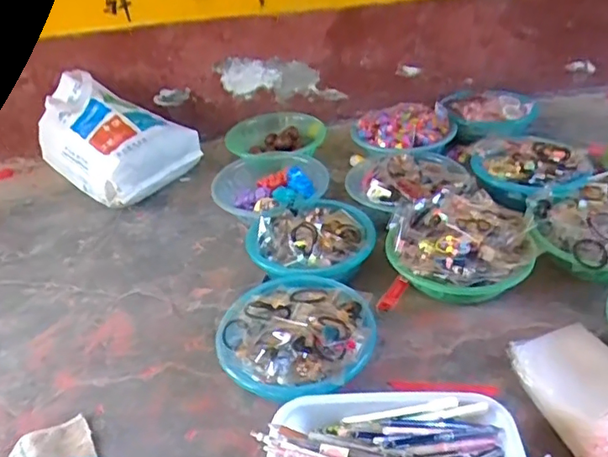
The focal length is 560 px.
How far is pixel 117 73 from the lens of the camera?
1.494 meters

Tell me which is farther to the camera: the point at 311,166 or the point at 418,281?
the point at 311,166

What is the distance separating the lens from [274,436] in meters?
0.663

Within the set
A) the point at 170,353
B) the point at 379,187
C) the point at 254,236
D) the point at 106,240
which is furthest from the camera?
the point at 106,240

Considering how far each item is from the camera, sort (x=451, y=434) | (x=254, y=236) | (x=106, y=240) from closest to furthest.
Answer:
(x=451, y=434), (x=254, y=236), (x=106, y=240)

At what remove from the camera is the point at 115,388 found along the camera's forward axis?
0.860 meters

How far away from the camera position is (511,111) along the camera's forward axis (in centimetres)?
143.3

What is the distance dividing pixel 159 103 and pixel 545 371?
1.172m

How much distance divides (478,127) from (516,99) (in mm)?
195

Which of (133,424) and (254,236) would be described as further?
(254,236)

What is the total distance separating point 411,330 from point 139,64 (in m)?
1.036

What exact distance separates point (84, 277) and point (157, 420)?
1.330 ft

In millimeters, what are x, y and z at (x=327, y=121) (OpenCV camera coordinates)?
(70, -314, 1642)

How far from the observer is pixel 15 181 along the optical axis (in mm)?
1519

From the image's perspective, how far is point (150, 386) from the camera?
854 mm

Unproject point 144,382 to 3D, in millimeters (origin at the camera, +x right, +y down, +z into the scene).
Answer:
(-244, 236, 859)

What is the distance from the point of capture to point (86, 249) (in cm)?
117.3

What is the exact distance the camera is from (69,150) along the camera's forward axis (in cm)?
133.0

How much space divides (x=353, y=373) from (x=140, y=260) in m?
0.563

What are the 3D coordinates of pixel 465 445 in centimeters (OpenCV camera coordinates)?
(18.8, 25.2, 65.2)

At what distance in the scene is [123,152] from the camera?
1.268 metres

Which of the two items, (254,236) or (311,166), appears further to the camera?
(311,166)

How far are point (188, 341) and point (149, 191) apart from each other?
484 millimetres
